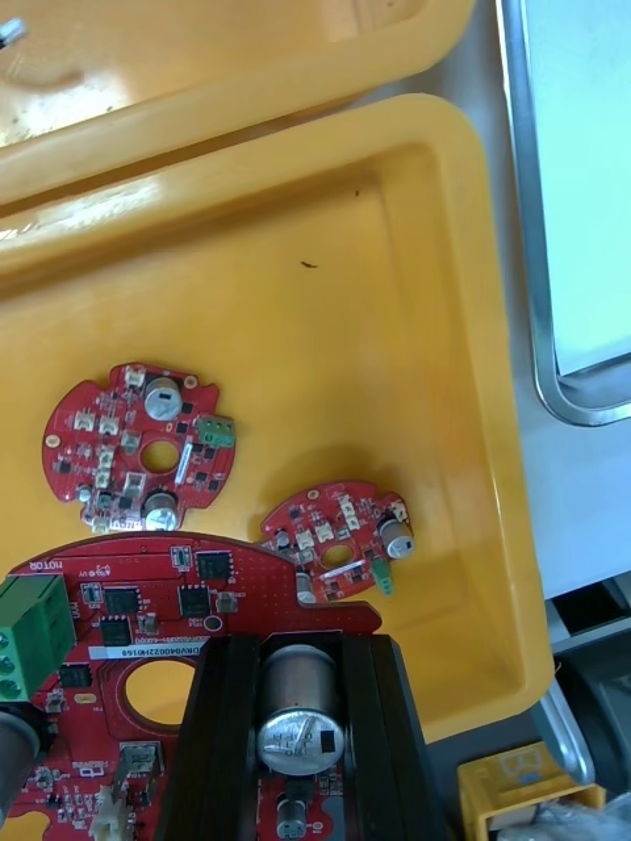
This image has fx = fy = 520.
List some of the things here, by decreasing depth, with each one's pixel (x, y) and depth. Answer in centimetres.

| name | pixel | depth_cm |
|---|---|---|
| yellow plastic bin | [501, 785] | 154.2 |
| yellow plastic tray | [337, 279] | 24.8 |
| metal tray | [568, 122] | 23.5 |
| yellow plastic tray | [241, 63] | 21.2 |

